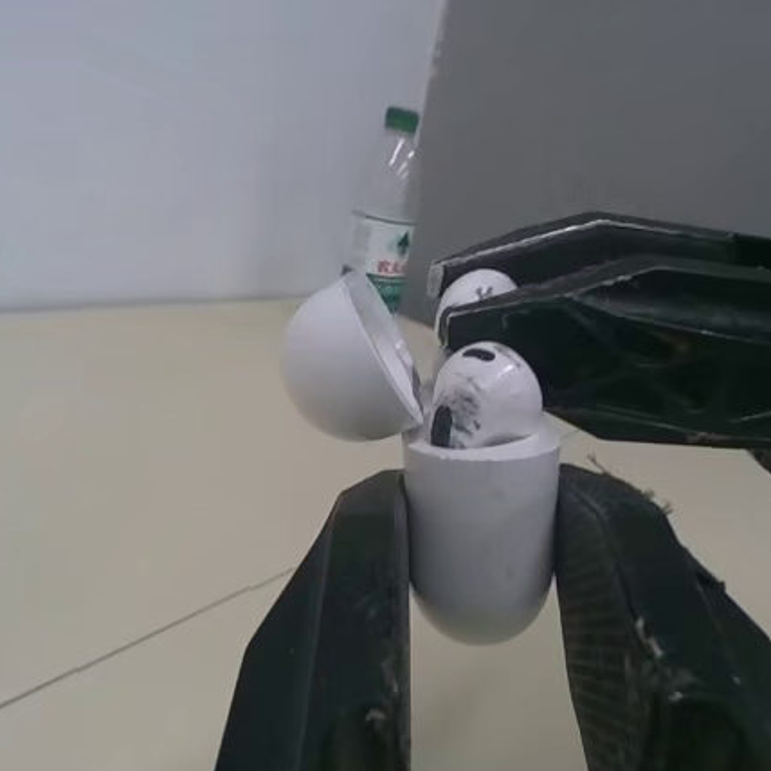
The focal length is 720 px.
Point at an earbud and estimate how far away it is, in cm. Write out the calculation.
Location: (485, 395)
Opposite edges: (433, 395), (541, 395)
Apparent size = 541 - 433 = 108 px
Physical size ≈ 1.3 cm
Distance = focal length × physical size / apparent size = 720 × 1.3 / 108 = 8.7 cm
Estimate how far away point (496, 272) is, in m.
0.10
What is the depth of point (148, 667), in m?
0.26
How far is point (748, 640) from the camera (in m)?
0.06
